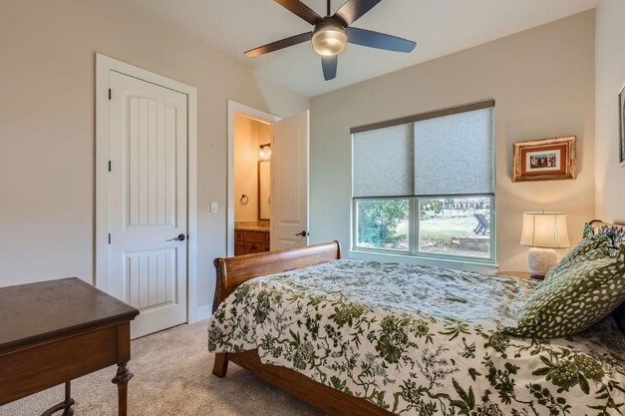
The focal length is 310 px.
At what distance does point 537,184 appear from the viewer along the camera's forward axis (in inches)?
111

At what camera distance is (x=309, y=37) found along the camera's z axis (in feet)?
7.15

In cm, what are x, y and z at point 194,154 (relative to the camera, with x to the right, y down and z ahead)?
(-118, -54, 314)

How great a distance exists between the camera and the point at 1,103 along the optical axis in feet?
6.72

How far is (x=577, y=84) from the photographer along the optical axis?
2.64 m

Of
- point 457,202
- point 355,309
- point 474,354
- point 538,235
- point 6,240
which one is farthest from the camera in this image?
point 457,202

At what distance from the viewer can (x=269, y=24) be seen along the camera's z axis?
2.79 metres

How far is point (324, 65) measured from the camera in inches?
99.0

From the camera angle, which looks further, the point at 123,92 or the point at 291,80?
the point at 291,80

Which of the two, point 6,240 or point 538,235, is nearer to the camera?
point 6,240

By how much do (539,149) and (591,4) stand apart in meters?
1.17

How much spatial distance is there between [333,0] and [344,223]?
8.24 feet

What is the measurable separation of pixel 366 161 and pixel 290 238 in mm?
1386

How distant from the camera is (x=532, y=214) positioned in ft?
8.25

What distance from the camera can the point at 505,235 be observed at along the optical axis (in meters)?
2.98

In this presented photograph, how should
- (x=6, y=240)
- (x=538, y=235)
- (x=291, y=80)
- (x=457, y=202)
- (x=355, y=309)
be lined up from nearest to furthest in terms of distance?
(x=355, y=309)
(x=6, y=240)
(x=538, y=235)
(x=457, y=202)
(x=291, y=80)

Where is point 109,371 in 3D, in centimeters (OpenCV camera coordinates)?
(-140, 113, 217)

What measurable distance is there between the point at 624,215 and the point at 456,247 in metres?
1.64

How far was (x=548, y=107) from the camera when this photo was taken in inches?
109

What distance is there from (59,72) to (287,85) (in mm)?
2461

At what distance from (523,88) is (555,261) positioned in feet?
5.23

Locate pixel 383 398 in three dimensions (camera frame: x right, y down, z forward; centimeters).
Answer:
(30, 81, 133)
